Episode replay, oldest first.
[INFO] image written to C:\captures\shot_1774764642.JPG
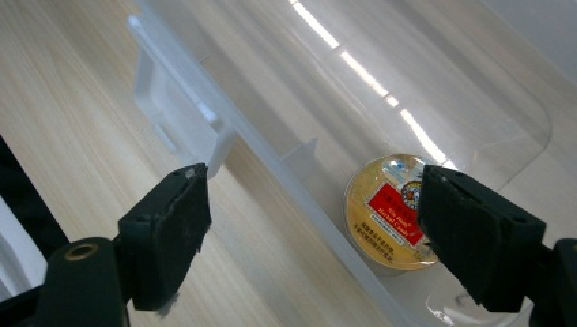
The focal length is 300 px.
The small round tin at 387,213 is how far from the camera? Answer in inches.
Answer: around 6.9 inches
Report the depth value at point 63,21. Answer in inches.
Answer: around 9.5 inches
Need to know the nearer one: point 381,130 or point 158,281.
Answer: point 158,281
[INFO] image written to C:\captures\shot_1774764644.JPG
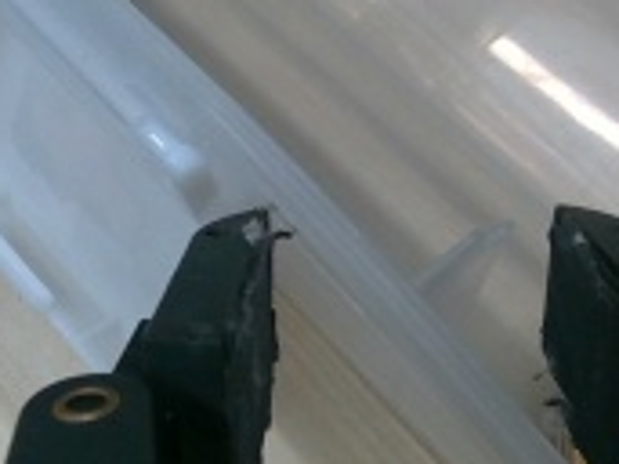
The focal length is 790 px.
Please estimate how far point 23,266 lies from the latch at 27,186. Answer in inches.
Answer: around 0.8 inches
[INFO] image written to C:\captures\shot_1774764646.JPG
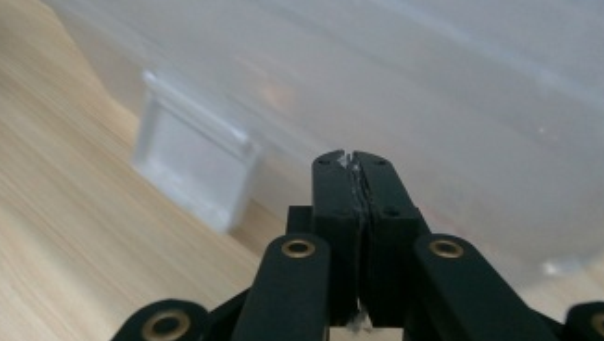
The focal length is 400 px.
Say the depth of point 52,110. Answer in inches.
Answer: around 11.6 inches
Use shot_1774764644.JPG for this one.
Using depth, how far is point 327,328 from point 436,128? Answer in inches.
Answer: around 2.3 inches
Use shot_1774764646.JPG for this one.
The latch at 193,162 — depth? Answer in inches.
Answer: around 7.7 inches
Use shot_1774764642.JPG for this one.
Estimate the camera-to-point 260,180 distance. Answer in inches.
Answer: around 8.3 inches
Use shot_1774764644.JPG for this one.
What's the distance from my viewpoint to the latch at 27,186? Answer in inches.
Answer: around 8.2 inches
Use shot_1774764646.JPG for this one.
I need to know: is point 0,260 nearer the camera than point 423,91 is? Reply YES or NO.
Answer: YES
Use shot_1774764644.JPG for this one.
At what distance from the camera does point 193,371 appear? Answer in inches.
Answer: around 2.9 inches
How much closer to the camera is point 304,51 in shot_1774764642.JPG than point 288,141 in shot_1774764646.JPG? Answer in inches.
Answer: 2.3 inches
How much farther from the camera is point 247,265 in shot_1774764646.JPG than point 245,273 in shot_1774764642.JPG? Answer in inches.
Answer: 1.6 inches
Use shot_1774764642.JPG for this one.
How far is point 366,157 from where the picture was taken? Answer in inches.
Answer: around 8.3 inches
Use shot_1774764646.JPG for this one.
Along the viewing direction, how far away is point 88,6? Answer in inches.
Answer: around 13.9 inches
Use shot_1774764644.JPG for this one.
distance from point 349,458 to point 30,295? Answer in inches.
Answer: around 3.5 inches
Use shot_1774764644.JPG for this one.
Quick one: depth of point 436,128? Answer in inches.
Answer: around 8.0 inches
